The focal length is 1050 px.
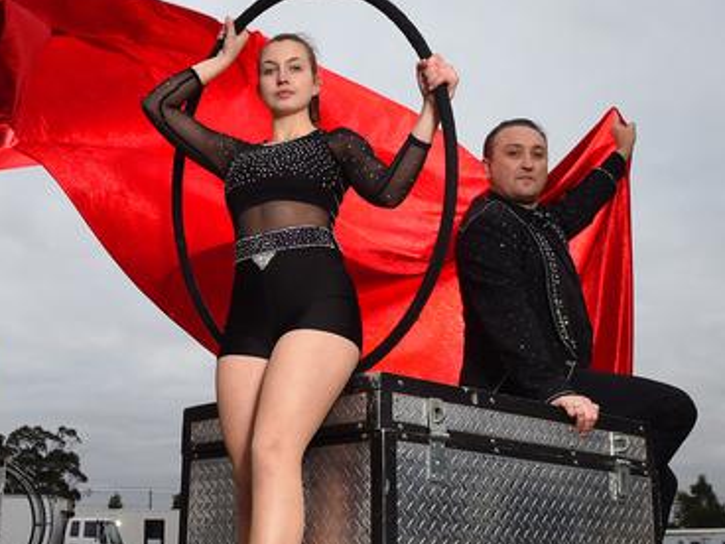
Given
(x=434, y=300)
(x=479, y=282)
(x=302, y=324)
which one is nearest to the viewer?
(x=302, y=324)

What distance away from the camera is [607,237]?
571 centimetres

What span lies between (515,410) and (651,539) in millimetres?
903

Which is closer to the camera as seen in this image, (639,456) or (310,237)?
(310,237)

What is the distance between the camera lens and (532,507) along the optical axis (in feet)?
11.7

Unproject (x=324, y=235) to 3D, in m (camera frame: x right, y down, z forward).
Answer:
(-0.11, -0.10, 3.00)

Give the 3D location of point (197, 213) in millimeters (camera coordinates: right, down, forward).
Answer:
(-887, -314, 5612)

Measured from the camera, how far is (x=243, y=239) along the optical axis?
304cm

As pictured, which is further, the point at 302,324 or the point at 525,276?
the point at 525,276

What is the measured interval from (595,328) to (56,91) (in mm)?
3304

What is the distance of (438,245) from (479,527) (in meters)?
0.91

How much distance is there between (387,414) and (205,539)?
2.91ft

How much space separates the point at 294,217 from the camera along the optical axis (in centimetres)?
299

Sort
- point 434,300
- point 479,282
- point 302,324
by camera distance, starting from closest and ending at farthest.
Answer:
point 302,324
point 479,282
point 434,300

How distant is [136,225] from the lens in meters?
5.52

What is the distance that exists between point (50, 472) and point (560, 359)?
251 ft

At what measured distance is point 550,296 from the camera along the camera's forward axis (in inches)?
152

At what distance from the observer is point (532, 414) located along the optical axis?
3651 mm

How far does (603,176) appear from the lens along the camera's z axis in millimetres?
4668

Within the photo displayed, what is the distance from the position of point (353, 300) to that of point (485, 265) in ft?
3.02

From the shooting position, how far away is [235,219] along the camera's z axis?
3099 mm

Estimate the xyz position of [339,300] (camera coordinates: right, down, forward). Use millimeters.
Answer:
(-63, 79, 2915)
